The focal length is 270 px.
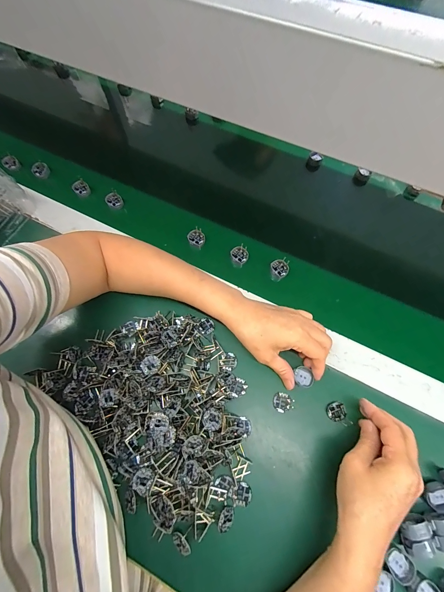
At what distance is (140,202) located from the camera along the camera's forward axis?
0.495 meters

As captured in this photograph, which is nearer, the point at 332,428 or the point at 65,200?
the point at 332,428

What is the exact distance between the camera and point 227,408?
34.4 centimetres

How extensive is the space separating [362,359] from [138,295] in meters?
0.328

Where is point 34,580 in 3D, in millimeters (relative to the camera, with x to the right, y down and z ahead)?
(-144, 220, 206)

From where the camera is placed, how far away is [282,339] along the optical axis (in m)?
0.313

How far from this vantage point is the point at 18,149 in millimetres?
535

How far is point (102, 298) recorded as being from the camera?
394 millimetres

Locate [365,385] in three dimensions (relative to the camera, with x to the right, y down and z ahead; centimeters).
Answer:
(18.9, 11.8, 35.1)

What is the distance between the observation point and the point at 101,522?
26.1cm

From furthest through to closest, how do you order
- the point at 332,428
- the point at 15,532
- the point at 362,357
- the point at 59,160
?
the point at 59,160, the point at 362,357, the point at 332,428, the point at 15,532

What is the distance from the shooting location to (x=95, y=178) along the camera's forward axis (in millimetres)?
506

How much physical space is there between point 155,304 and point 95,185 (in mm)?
292

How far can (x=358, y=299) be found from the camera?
403 mm

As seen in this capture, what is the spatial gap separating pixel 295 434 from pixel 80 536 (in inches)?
9.68

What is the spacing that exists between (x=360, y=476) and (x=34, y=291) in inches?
14.48

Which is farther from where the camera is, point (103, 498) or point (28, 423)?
point (103, 498)

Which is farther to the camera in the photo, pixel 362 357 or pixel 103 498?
pixel 362 357

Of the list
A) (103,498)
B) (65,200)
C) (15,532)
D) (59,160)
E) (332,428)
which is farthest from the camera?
(59,160)

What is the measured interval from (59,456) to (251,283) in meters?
0.324

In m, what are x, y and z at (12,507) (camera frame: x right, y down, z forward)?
(-0.170, 0.172, 0.217)

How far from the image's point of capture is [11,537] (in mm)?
209

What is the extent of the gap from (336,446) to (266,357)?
138 mm
